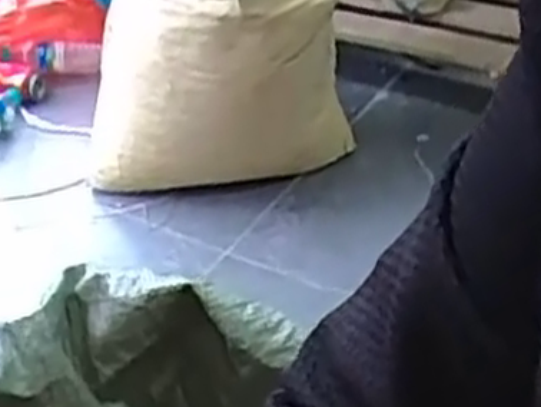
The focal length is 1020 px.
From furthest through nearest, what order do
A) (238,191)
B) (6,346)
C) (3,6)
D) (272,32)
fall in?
(3,6)
(238,191)
(272,32)
(6,346)

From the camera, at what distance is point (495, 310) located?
10.68 inches

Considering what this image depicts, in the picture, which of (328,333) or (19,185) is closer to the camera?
(328,333)

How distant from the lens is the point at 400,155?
5.597ft

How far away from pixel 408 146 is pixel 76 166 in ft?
1.837

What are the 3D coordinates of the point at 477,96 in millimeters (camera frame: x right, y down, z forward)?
(384, -199, 1899)

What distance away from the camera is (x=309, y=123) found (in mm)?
1572

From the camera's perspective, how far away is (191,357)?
67.8 cm

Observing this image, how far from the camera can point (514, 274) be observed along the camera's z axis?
262mm

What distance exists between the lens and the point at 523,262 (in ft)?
0.843

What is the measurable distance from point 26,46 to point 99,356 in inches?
51.46

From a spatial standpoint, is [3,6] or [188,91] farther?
[3,6]

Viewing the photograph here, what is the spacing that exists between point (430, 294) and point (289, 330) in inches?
11.49

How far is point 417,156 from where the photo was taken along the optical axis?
170.1cm

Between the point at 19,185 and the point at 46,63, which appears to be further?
the point at 46,63

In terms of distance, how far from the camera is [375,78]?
72.79 inches

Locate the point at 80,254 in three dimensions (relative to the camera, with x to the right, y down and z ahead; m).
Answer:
(-0.318, 0.085, 1.695)

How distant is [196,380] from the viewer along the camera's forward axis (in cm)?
69.1

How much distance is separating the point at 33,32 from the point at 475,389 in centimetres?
165.3

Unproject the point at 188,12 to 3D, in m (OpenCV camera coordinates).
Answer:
(-0.107, -0.249, 1.317)

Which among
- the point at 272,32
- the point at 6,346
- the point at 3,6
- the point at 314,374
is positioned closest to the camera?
the point at 314,374

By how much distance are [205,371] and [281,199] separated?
902mm

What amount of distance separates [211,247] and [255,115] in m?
0.218
